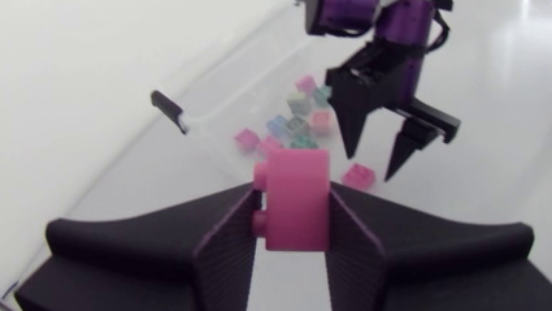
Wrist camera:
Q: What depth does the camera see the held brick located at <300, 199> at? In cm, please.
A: 10 cm, roughly.
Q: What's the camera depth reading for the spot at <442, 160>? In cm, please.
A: About 35 cm.
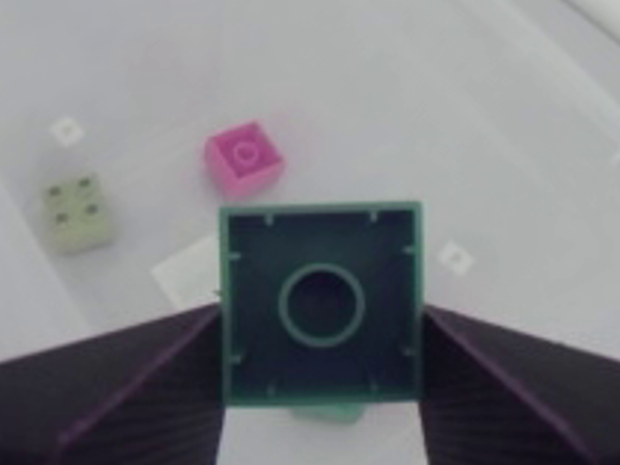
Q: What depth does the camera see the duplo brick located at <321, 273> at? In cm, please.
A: 10 cm, roughly.
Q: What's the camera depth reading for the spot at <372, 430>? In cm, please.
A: About 32 cm.
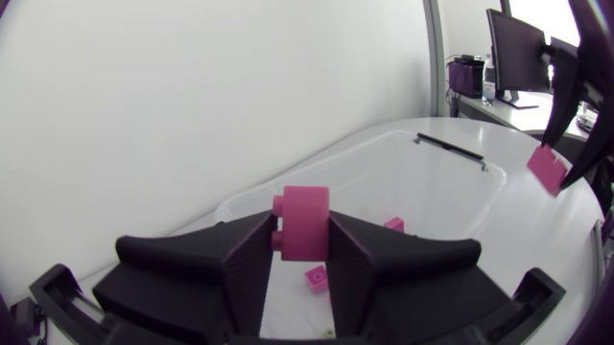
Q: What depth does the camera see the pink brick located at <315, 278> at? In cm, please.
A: 28 cm, roughly.
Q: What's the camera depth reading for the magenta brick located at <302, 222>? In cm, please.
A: About 9 cm.
